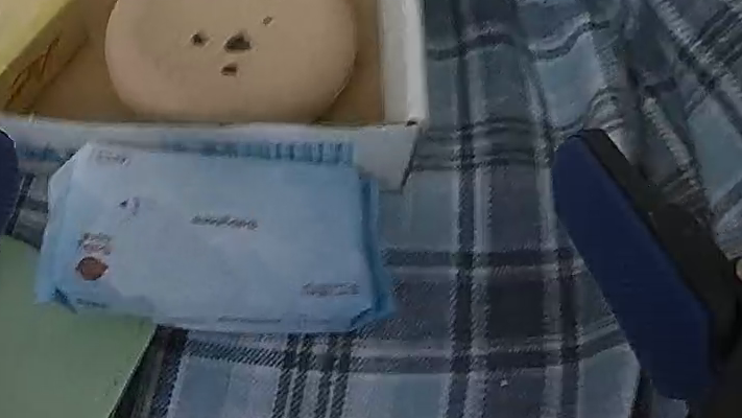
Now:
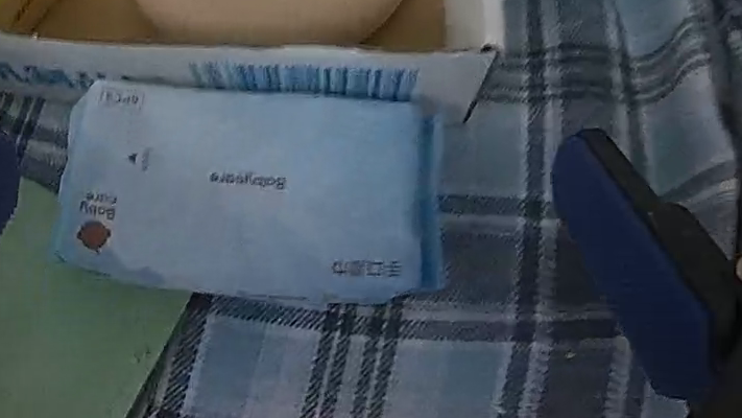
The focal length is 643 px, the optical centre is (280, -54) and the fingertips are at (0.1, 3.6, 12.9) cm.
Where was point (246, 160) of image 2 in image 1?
[223, 205]
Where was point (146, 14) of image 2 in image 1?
[123, 99]
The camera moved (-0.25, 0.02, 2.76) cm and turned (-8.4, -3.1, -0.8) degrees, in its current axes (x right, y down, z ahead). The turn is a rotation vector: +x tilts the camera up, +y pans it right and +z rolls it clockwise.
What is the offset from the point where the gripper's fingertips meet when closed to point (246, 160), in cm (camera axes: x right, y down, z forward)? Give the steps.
Same point in image 1: (223, 205)
Lens distortion: too large to triangulate
Estimated depth ≈ 12.0 cm
Right of the camera = (x - centre x) · depth / focal length = (246 - 280) · 12.0 / 643 = -0.6 cm
Down from the camera = (y - centre y) · depth / focal length = (160 - (-54)) · 12.0 / 643 = 4.0 cm
From the fingertips = (right, down, depth) - fingertips = (-0.6, 4.0, 12.0) - (0.1, 3.6, 12.9) = (-0.7, 0.4, -0.9) cm
Would the fingertips close on that exact spot? yes
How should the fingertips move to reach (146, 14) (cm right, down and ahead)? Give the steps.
Same point in image 1: (123, 99)
Lens distortion: too large to triangulate
Estimated depth ≈ 16.8 cm
Right of the camera = (x - centre x) · depth / focal length = (146 - 280) · 16.8 / 643 = -3.5 cm
Down from the camera = (y - centre y) · depth / focal length = (14 - (-54)) · 16.8 / 643 = 1.8 cm
From the fingertips = (right, down, depth) - fingertips = (-3.5, 1.8, 16.8) - (0.1, 3.6, 12.9) = (-3.6, -1.8, 3.9) cm
Would the fingertips close on that exact spot? no
